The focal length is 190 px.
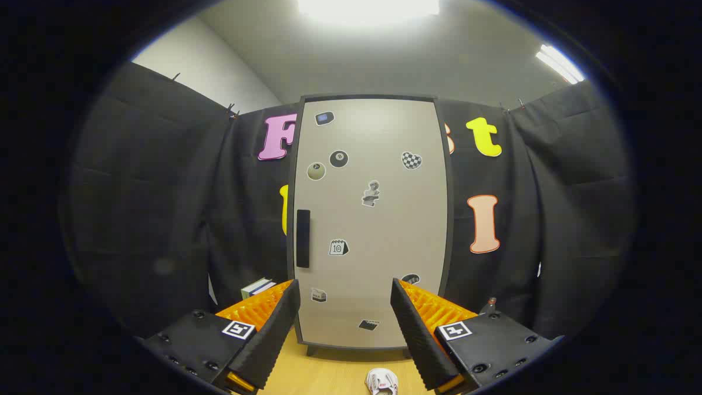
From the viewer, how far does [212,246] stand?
2.716ft

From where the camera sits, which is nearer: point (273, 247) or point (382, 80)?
point (273, 247)

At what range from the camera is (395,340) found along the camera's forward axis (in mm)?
366

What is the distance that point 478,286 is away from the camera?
0.66 metres

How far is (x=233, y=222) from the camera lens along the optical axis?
0.87 metres

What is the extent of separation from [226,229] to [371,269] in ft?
2.77

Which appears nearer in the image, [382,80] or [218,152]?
[218,152]

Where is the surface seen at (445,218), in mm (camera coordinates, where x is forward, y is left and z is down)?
(385, -209, 51)

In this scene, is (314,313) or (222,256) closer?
(314,313)

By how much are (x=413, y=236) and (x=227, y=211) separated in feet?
3.06

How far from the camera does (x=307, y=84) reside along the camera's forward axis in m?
2.33

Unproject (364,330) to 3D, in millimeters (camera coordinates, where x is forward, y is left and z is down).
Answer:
(381, -36, 392)

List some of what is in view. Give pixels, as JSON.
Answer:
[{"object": "wooden table", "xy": [323, 381]}]

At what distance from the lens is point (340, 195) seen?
418 mm

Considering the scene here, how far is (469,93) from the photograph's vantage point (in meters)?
1.93

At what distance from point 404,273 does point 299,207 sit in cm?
29.2

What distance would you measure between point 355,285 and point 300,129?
451 mm

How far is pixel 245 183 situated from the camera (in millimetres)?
921
